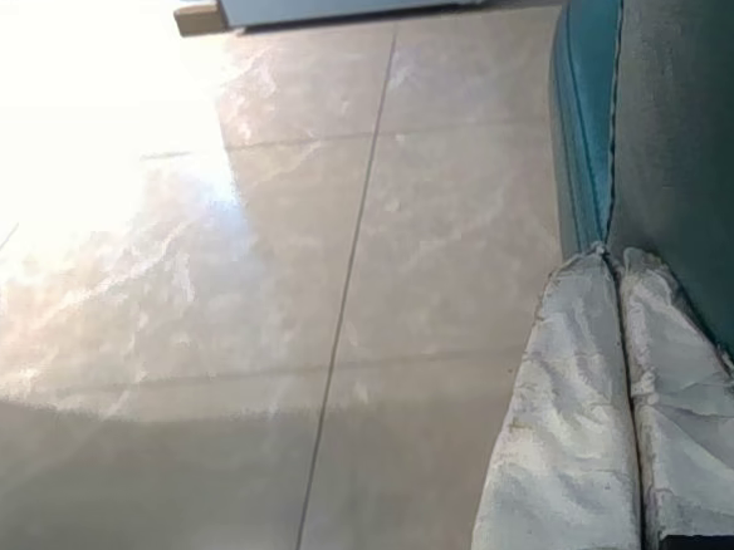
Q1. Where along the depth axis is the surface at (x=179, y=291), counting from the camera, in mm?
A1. About 1349 millimeters.

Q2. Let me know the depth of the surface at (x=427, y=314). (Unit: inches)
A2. The camera is 46.8 inches from the surface at (x=427, y=314).

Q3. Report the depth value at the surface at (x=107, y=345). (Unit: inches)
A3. About 50.3 inches.

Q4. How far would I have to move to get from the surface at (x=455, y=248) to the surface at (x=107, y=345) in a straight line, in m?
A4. I get 0.527 meters.

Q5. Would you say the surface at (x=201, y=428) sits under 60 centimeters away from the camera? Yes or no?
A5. No

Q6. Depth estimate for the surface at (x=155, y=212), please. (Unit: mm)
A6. Roughly 1543 millimeters.

